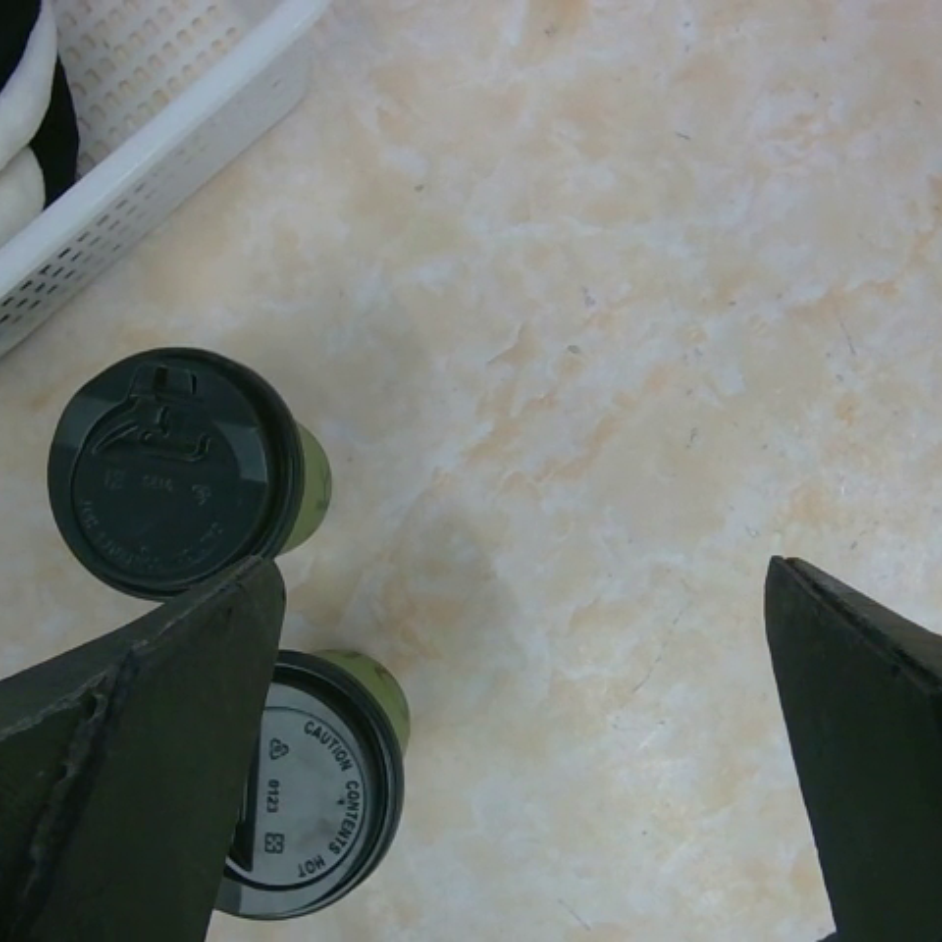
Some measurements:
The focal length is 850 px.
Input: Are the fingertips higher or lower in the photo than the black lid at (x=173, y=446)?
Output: The fingertips are lower in the photo.
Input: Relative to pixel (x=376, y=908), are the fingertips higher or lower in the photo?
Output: The fingertips are higher in the photo.
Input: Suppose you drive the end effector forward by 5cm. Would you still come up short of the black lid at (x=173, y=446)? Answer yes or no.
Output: Yes.
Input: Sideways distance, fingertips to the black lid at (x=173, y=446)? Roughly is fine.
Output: Best guess: 12cm to the left.
